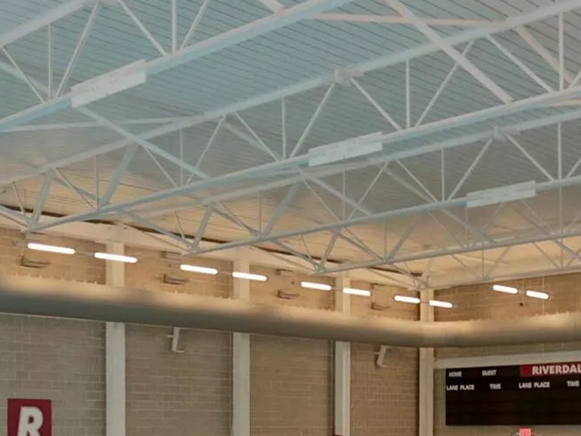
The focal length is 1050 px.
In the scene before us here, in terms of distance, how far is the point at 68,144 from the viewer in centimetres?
1231

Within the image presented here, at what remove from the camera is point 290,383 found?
766 inches

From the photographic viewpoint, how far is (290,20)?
713 centimetres

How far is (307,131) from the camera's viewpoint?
10815 millimetres

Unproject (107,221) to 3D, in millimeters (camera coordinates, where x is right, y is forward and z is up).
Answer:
(-2915, 16433, -57)

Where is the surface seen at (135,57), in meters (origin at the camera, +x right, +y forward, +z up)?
(-1.47, 9.83, 1.47)

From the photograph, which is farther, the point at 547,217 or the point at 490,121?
the point at 547,217

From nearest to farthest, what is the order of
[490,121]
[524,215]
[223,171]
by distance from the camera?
1. [490,121]
2. [223,171]
3. [524,215]

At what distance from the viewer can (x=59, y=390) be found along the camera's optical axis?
1551 cm

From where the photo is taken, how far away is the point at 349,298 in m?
21.5

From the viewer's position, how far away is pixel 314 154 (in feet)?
33.7

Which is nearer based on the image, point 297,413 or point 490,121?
point 490,121

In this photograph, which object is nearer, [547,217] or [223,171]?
[223,171]

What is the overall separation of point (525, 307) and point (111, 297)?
10.5 metres

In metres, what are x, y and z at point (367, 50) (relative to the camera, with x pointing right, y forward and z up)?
(0.62, 9.82, 1.46)

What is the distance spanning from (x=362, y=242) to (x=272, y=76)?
9394mm

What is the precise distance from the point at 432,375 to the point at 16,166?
469 inches

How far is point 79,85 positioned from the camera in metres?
8.34

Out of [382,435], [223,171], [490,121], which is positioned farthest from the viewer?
[382,435]

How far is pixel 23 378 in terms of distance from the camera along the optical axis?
49.3 ft

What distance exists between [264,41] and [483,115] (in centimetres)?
197

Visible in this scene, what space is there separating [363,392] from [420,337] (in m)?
1.90

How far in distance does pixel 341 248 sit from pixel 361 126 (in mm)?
7825
